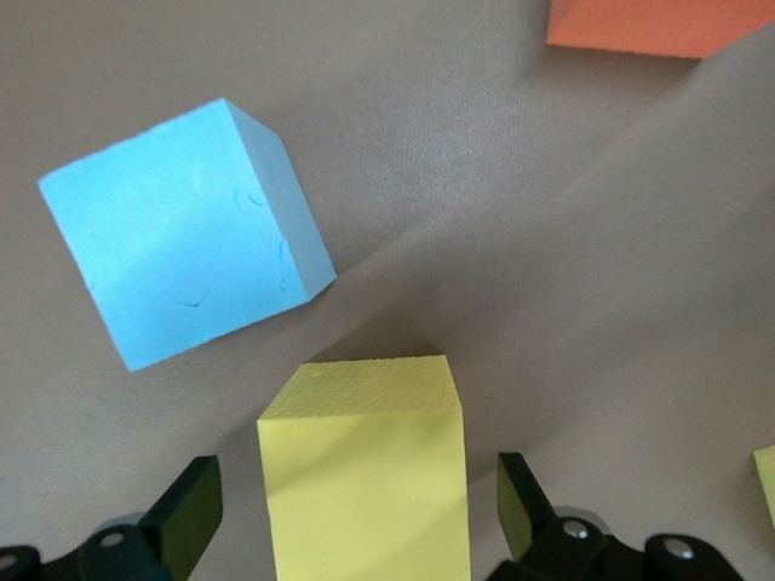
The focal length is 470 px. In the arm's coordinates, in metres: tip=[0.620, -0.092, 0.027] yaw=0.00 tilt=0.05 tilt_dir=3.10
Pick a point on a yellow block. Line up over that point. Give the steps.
Yellow block: at (363, 460)
Where the gripper would land: (359, 462)
Gap right in the picture ≈ 0.005 m
Gap up in the picture ≈ 0.013 m
Picture right, in the arm's axes = (cos(yaw), sin(yaw)) = (cos(0.00), sin(0.00)) = (1.000, 0.000)
Picture up, in the arm's axes = (-sin(yaw), cos(yaw)) = (0.000, 1.000)
Move = gap right · picture right + gap up · picture up = 0.005 · (1.000, 0.000) + 0.013 · (0.000, 1.000) = (0.005, 0.013) m
Goal = tip + move = (0.620, -0.092) + (0.005, 0.013) = (0.625, -0.079) m
Length of the move = √(0.005² + 0.013²) = 0.014 m
Lined up already (within 0.02 m)? 0.014 < 0.02, so yes
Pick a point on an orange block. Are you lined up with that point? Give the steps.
Orange block: at (654, 24)
Where the gripper would land: (359, 462)
Gap right in the picture ≈ 0.094 m
Gap up in the picture ≈ 0.141 m
Picture right, in the arm's axes = (cos(yaw), sin(yaw)) = (cos(0.00), sin(0.00)) = (1.000, 0.000)
Picture up, in the arm's axes = (-sin(yaw), cos(yaw)) = (0.000, 1.000)
Move = gap right · picture right + gap up · picture up = 0.094 · (1.000, 0.000) + 0.141 · (0.000, 1.000) = (0.094, 0.141) m
Goal = tip + move = (0.620, -0.092) + (0.094, 0.141) = (0.714, 0.049) m
Length of the move = √(0.094² + 0.141²) = 0.169 m
Lined up (within 0.02 m)? 0.169 ≥ 0.02, so no
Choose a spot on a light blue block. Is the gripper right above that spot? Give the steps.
Light blue block: at (182, 231)
Where the gripper would land: (359, 462)
Gap right in the picture ≈ -0.045 m
Gap up in the picture ≈ 0.081 m
Picture right, in the arm's axes = (cos(yaw), sin(yaw)) = (cos(0.00), sin(0.00)) = (1.000, 0.000)
Picture up, in the arm's axes = (-sin(yaw), cos(yaw)) = (0.000, 1.000)
Move = gap right · picture right + gap up · picture up = -0.045 · (1.000, 0.000) + 0.081 · (0.000, 1.000) = (-0.045, 0.081) m
Goal = tip + move = (0.620, -0.092) + (-0.045, 0.081) = (0.575, -0.011) m
Length of the move = √((-0.045)² + 0.081²) = 0.093 m
Lined up (within 0.02 m)? 0.093 ≥ 0.02, so no
